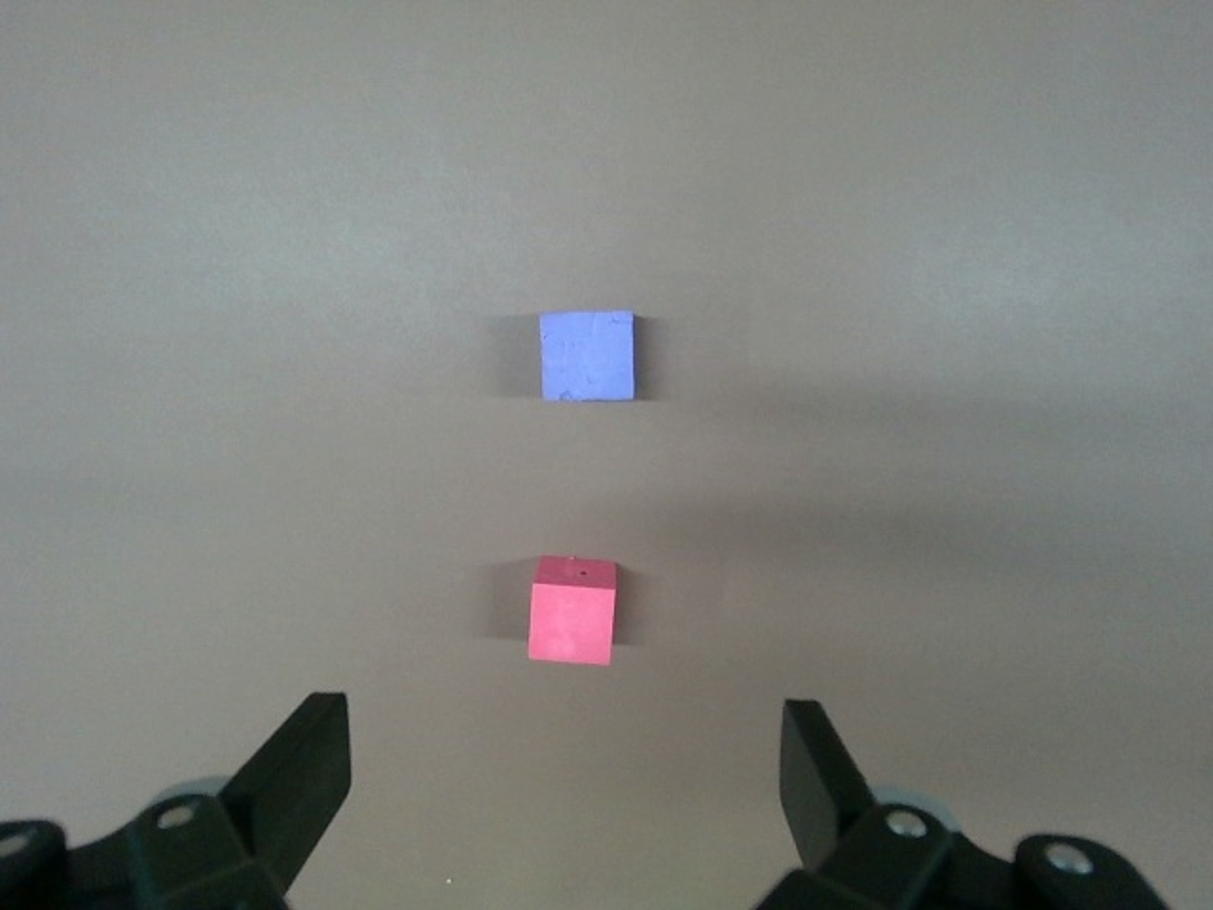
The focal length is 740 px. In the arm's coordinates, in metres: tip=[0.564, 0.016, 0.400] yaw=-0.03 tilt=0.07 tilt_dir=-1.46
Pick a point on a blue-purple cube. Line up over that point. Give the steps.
Blue-purple cube: at (588, 349)
Where the gripper would land: (594, 463)
Gap right in the picture ≈ -0.001 m
Gap up in the picture ≈ 0.086 m
Picture right, in the arm's axes = (cos(yaw), sin(yaw)) = (cos(-0.03), sin(-0.03)) = (1.000, -0.030)
Picture up, in the arm's axes = (-sin(yaw), cos(yaw)) = (0.030, 1.000)
Move = gap right × picture right + gap up × picture up = -0.001 × (1.000, -0.030) + 0.086 × (0.030, 1.000) = (0.002, 0.086) m
Goal = tip + move = (0.564, 0.016) + (0.002, 0.086) = (0.566, 0.102) m
Distance to move = √(0.002² + 0.086²) = 0.086 m
Lined up already (within 0.02 m)? 0.086 ≥ 0.02, so no
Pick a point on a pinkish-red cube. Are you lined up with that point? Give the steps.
Pinkish-red cube: at (575, 588)
Where the gripper would land: (594, 463)
Gap right in the picture ≈ -0.015 m
Gap up in the picture ≈ -0.081 m
Picture right, in the arm's axes = (cos(yaw), sin(yaw)) = (cos(-0.03), sin(-0.03)) = (1.000, -0.030)
Picture up, in the arm's axes = (-sin(yaw), cos(yaw)) = (0.030, 1.000)
Move = gap right × picture right + gap up × picture up = -0.015 × (1.000, -0.030) + (-0.081) × (0.030, 1.000) = (-0.017, -0.081) m
Goal = tip + move = (0.564, 0.016) + (-0.017, -0.081) = (0.547, -0.065) m
Distance to move = √((-0.017)² + (-0.081)²) = 0.083 m
Lined up (within 0.02 m)? 0.083 ≥ 0.02, so no
